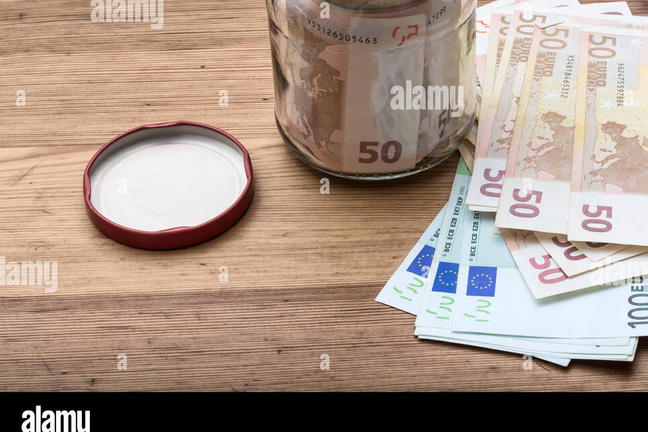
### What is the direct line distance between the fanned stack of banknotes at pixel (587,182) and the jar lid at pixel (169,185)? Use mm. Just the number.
153

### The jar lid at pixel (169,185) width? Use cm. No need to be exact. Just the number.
6

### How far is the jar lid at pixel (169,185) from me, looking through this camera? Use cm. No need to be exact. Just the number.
51

